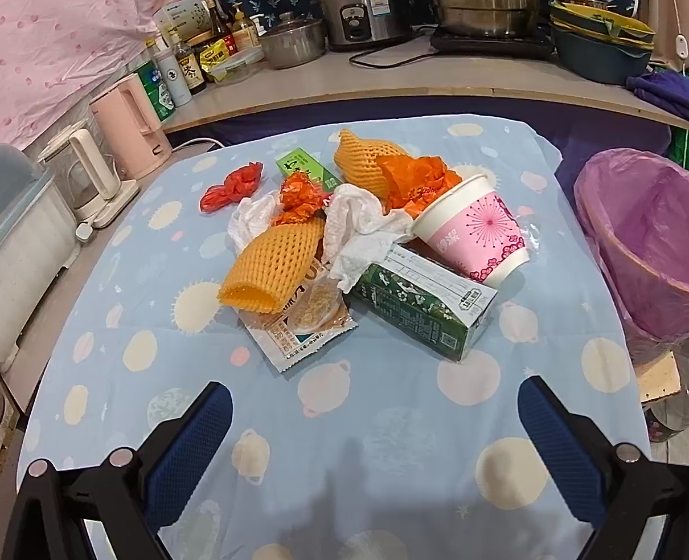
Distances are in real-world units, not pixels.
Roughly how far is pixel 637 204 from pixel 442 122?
1.074 feet

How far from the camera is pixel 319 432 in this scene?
24.3cm

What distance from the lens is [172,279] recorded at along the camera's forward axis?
1.280 feet

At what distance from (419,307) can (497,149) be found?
301 millimetres

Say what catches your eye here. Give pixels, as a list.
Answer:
- clear printed snack wrapper (304, 327)

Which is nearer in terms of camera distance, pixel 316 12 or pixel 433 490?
pixel 433 490

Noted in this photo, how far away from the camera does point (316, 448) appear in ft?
0.773

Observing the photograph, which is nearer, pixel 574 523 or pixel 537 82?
pixel 574 523

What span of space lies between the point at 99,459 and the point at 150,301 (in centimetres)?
19.6

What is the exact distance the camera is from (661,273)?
0.219 metres

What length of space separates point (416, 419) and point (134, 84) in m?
0.805

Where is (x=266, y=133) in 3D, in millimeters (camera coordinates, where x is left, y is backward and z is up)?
(179, -721, 326)

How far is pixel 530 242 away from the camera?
290 millimetres

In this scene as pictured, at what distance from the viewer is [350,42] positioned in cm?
76.6

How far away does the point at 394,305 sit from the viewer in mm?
265

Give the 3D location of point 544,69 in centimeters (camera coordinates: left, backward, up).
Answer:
(-40.0, -53.6, 43.6)

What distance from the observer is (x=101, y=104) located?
22.84 inches

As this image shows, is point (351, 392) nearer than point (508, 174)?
Yes
